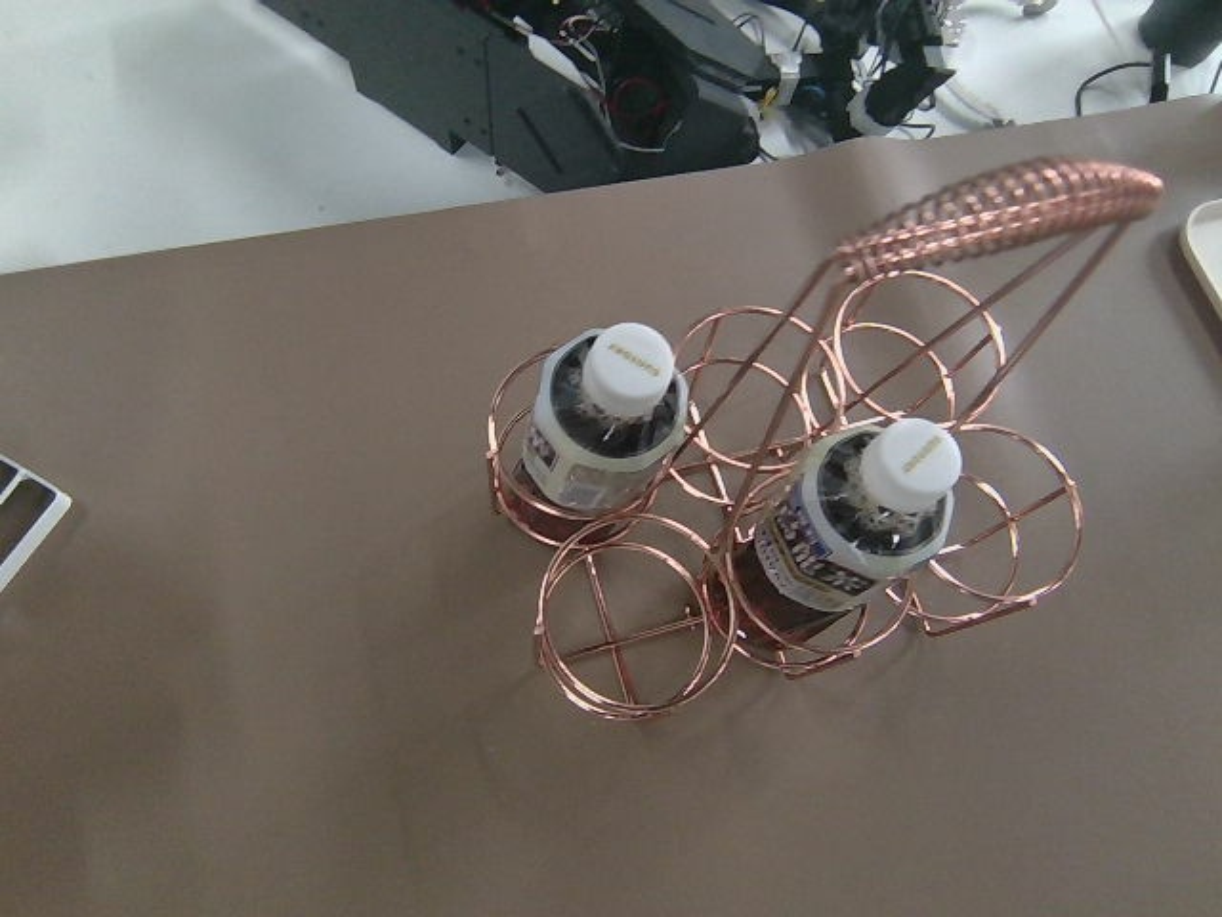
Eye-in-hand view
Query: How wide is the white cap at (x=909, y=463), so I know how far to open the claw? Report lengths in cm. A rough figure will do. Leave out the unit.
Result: 3
